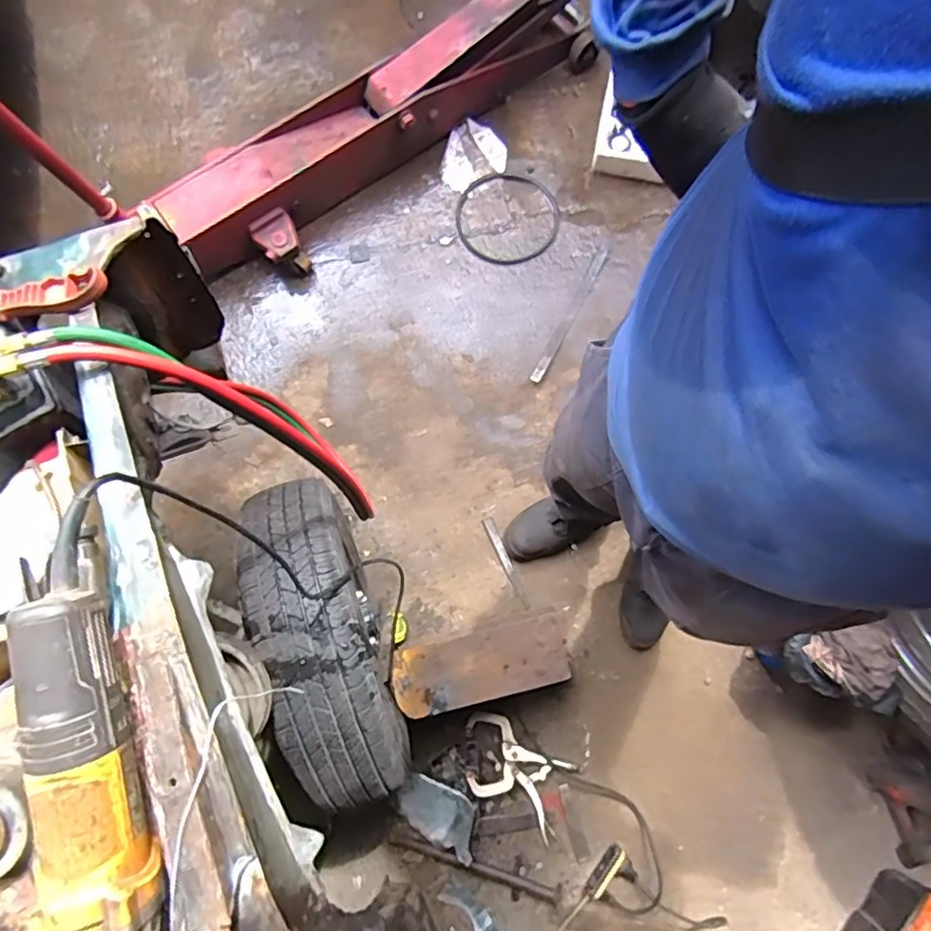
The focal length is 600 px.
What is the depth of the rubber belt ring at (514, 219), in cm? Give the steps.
Edge pixels: (455, 219), (561, 219)
Physical span parallel to the image plane ≈ 28.4 cm
Apparent span = 561 - 455 = 106 px
Depth = focal length × physical span / apparent span = 600 × 28.4 / 106 = 160.8 cm
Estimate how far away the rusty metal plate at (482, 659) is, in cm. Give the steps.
Edge pixels: (393, 689), (566, 642)
Physical span parallel to the image plane ≈ 33.2 cm
Apparent span = √((566 - 393)² + (689 - 642)²) = 179 px
Depth = focal length × physical span / apparent span = 600 × 33.2 / 179 = 111.3 cm
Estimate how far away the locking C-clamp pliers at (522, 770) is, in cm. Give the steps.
Edge pixels: (474, 713), (547, 845)
Physical span parallel to the image plane ≈ 32.1 cm
Apparent span = √((547 - 474)² + (845 - 713)²) = 151 px
Depth = focal length × physical span / apparent span = 600 × 32.1 / 151 = 127.5 cm
